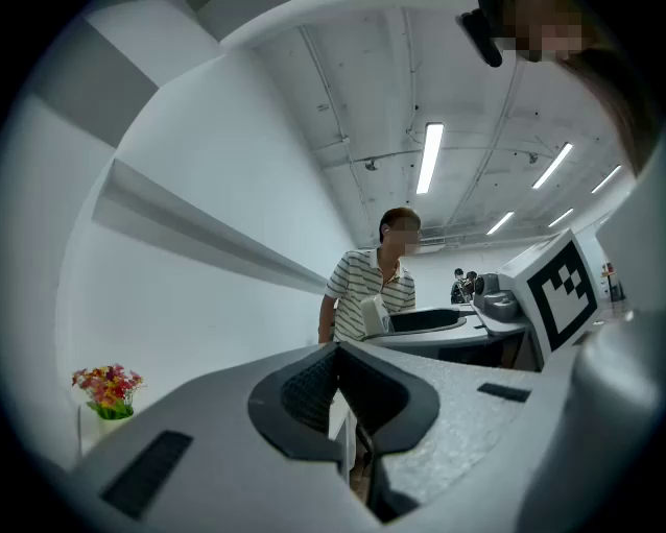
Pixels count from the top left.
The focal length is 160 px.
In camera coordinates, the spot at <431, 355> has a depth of 8cm.
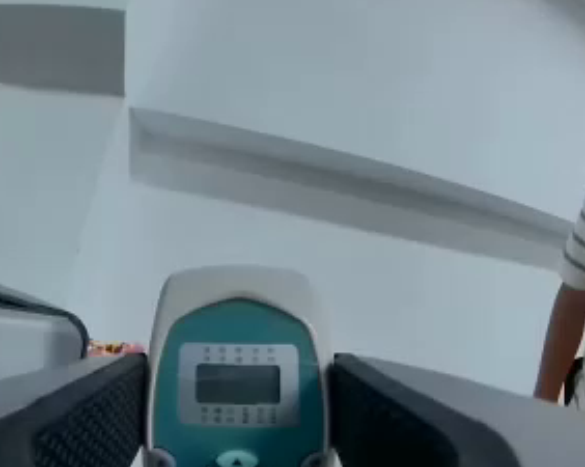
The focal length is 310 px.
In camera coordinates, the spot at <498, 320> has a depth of 106cm.
